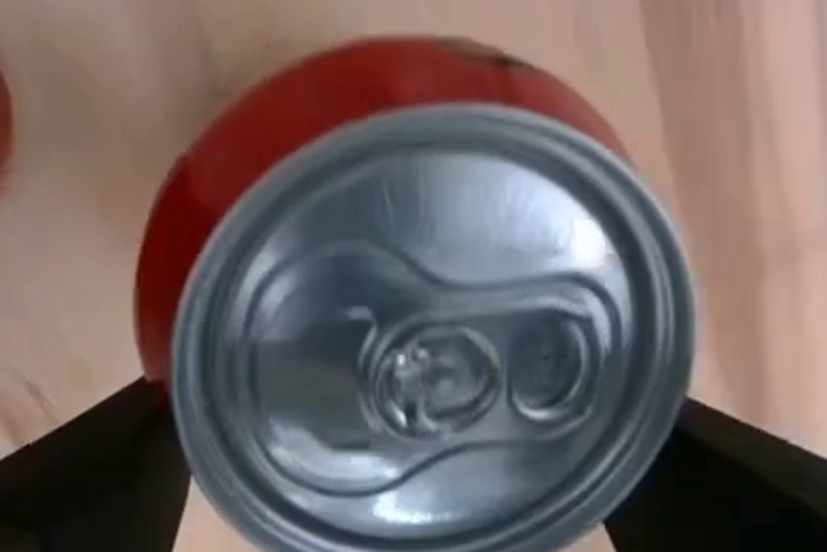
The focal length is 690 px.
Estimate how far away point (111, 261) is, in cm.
18.8
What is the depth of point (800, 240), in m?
0.210
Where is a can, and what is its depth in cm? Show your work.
Pixel: (415, 322)
Opposite edges: (179, 421), (656, 202)
Size in the image = √((656 - 179)² + (421 - 202)²) = 525 px
True size ≈ 5.7 cm
Depth = focal length · true size / size in the image = 690 · 5.7 / 525 = 7.5 cm
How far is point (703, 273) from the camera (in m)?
0.210
